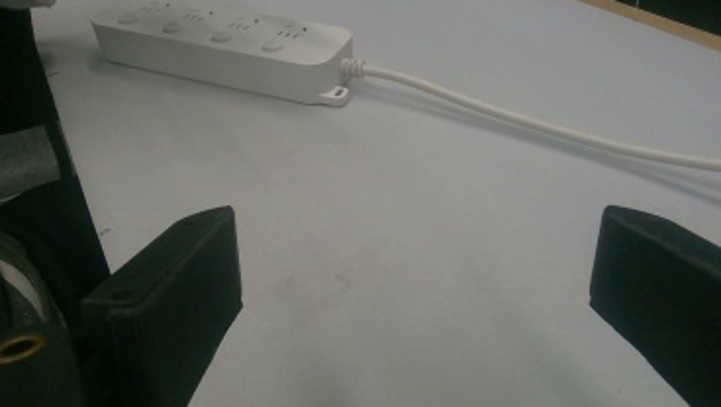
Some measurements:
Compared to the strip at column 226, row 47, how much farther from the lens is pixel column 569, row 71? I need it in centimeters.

5.1 cm

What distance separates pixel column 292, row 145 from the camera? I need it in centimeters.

27.0 cm

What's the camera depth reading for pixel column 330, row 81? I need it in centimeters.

29.9 cm

